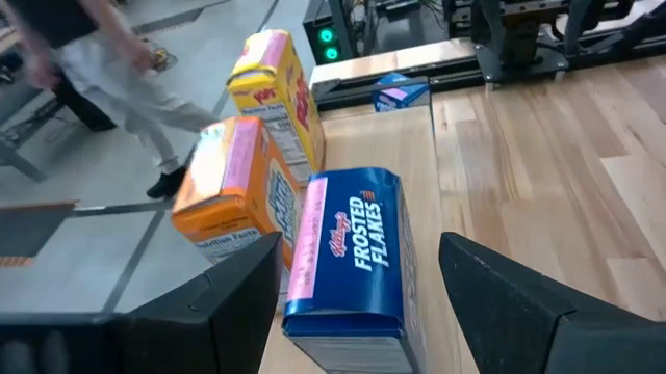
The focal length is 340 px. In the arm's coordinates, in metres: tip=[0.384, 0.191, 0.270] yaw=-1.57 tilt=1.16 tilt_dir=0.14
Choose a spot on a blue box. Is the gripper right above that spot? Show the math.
Blue box: at (352, 321)
Going straight down, the gripper lands at: (371, 259)
Error right in the image ≈ -0.009 m
Error up in the image ≈ -0.019 m
Image right, in the arm's axes = (cos(yaw), sin(yaw)) = (cos(-1.57), sin(-1.57)) = (0.001, -1.000)
Image up, in the arm's axes = (-sin(yaw), cos(yaw)) = (1.000, 0.001)
Move = error right × image right + error up × image up = -0.009 × (0.001, -1.000) + (-0.019) × (1.000, 0.001) = (-0.019, 0.009) m
Goal = tip + move = (0.384, 0.191) + (-0.019, 0.009) = (0.365, 0.200) m
Distance to move = √((-0.019)² + 0.009²) = 0.021 m
Lined up (within 0.02 m)? 0.021 ≥ 0.02, so no
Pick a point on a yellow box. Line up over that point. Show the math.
Yellow box: at (266, 84)
Going straight down, the gripper lands at: (371, 259)
Error right in the image ≈ -0.064 m
Error up in the image ≈ 0.160 m
Image right, in the arm's axes = (cos(yaw), sin(yaw)) = (cos(-1.57), sin(-1.57)) = (0.001, -1.000)
Image up, in the arm's axes = (-sin(yaw), cos(yaw)) = (1.000, 0.001)
Move = error right × image right + error up × image up = -0.064 × (0.001, -1.000) + 0.160 × (1.000, 0.001) = (0.160, 0.064) m
Goal = tip + move = (0.384, 0.191) + (0.160, 0.064) = (0.544, 0.255) m
Distance to move = √(0.160² + 0.064²) = 0.172 m
Lined up before the move (within 0.02 m)? 0.172 ≥ 0.02, so no
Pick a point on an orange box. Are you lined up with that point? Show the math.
Orange box: at (234, 206)
Going straight down, the gripper lands at: (371, 259)
Error right in the image ≈ -0.063 m
Error up in the image ≈ 0.043 m
Image right, in the arm's axes = (cos(yaw), sin(yaw)) = (cos(-1.57), sin(-1.57)) = (0.001, -1.000)
Image up, in the arm's axes = (-sin(yaw), cos(yaw)) = (1.000, 0.001)
Move = error right × image right + error up × image up = -0.063 × (0.001, -1.000) + 0.043 × (1.000, 0.001) = (0.043, 0.063) m
Goal = tip + move = (0.384, 0.191) + (0.043, 0.063) = (0.427, 0.254) m
Distance to move = √(0.043² + 0.063²) = 0.076 m
Lined up (within 0.02 m)? 0.076 ≥ 0.02, so no
